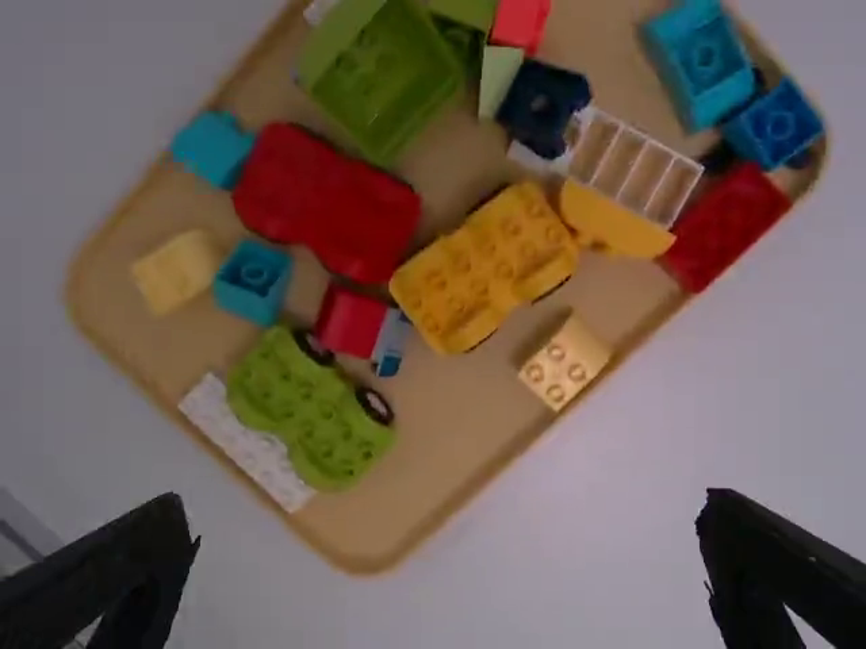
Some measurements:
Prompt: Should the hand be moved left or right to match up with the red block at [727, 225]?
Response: right

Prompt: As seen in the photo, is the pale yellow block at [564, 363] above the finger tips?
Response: yes

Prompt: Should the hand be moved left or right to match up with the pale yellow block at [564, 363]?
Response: right

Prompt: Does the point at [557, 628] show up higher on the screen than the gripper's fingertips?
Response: no

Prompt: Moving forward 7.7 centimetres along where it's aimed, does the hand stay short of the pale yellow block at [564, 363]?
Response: yes

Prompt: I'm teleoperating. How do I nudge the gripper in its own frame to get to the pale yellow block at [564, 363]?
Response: right: 7 centimetres, down: 7 centimetres, forward: 18 centimetres

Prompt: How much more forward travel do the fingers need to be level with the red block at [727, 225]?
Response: 20 centimetres

